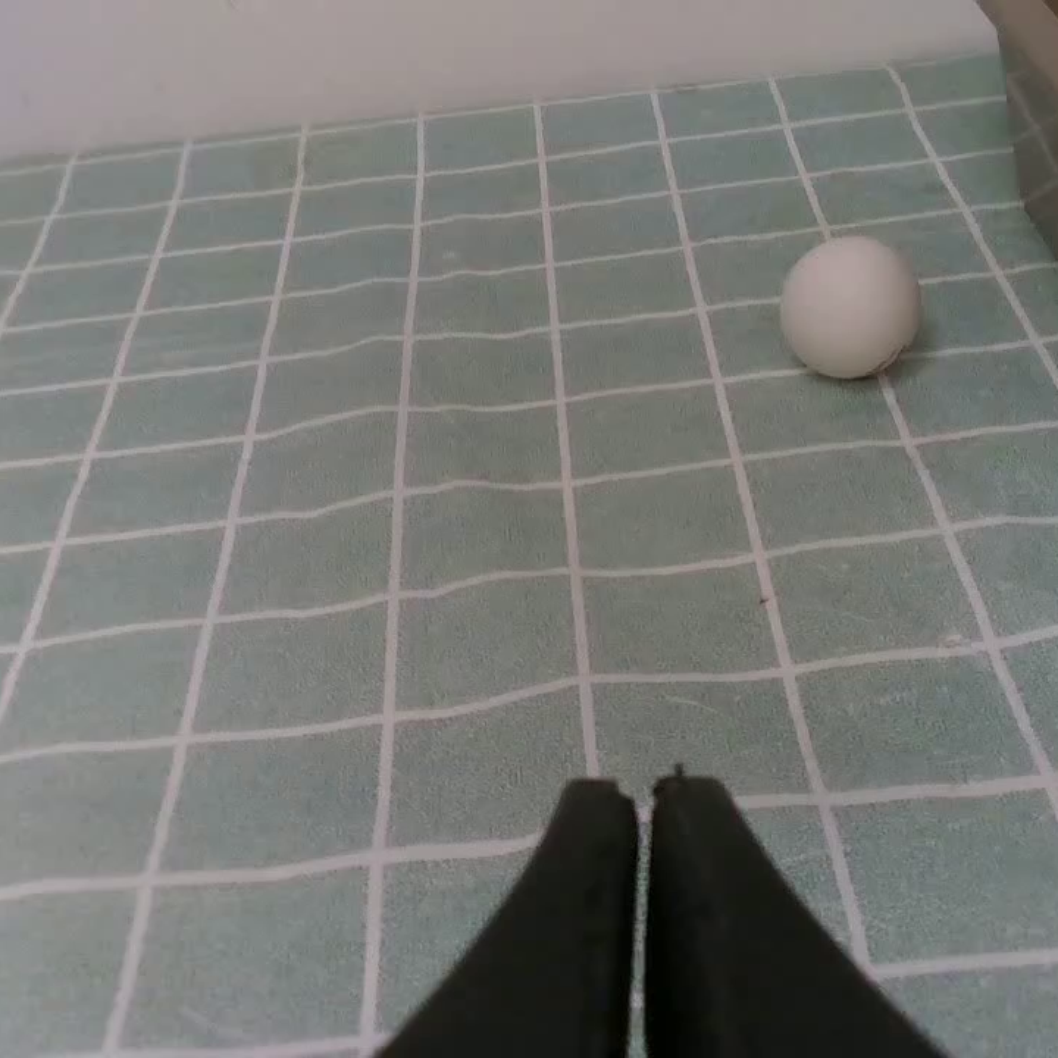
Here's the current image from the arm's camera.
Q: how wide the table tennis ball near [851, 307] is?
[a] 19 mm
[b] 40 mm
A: b
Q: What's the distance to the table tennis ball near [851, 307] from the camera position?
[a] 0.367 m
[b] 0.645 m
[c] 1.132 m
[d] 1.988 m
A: a
